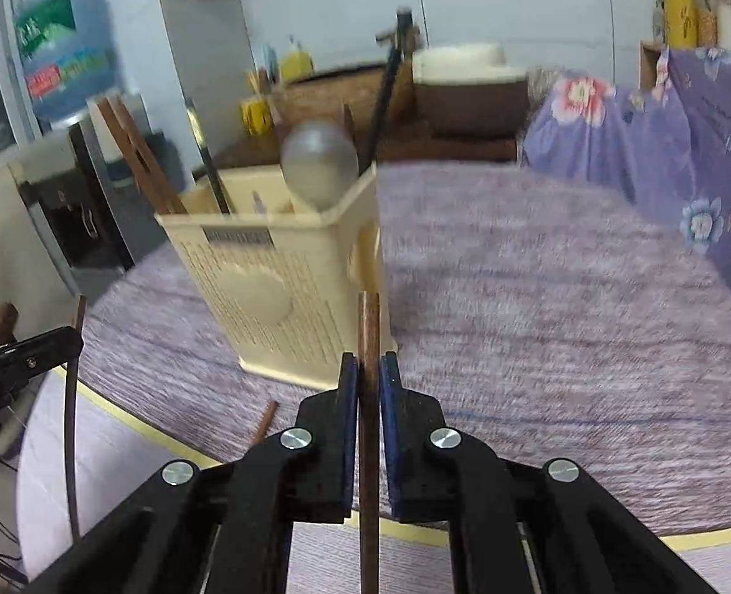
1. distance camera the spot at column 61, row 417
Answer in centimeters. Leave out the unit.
29.9
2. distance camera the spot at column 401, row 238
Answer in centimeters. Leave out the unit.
44.4
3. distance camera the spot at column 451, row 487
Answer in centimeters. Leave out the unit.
6.7
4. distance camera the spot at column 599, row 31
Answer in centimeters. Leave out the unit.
77.8
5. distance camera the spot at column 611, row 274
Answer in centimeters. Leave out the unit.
32.4
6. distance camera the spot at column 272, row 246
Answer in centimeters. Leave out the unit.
20.5
